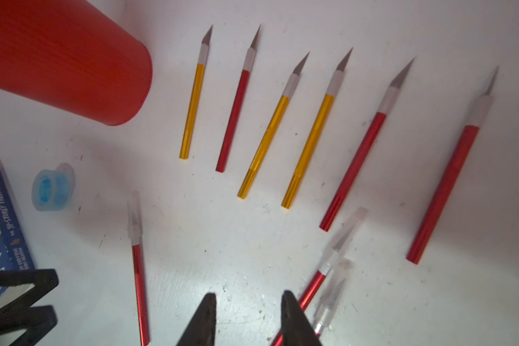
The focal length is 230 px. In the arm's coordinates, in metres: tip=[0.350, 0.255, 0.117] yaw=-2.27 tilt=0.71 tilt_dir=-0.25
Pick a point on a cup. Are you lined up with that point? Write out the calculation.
Cup: pixel (50, 51)
Where the gripper would land if lowered straight down: (294, 259)
Offset right in the picture ≈ -0.173 m
Offset up in the picture ≈ 0.153 m
Picture right, in the arm's axes = (cos(yaw), sin(yaw)) = (cos(-2.27), sin(-2.27)) = (-0.644, -0.765)
Picture up, in the arm's axes = (-sin(yaw), cos(yaw)) = (0.765, -0.644)
Move = offset right × picture right + offset up × picture up = -0.173 × (-0.644, -0.765) + 0.153 × (0.765, -0.644) = (0.228, 0.034) m
New position = tip + move = (0.350, 0.255) + (0.228, 0.034) = (0.578, 0.289) m
Distance to move = √(0.228² + 0.034²) = 0.231 m
Lined up (within 0.02 m)? 0.231 ≥ 0.02, so no
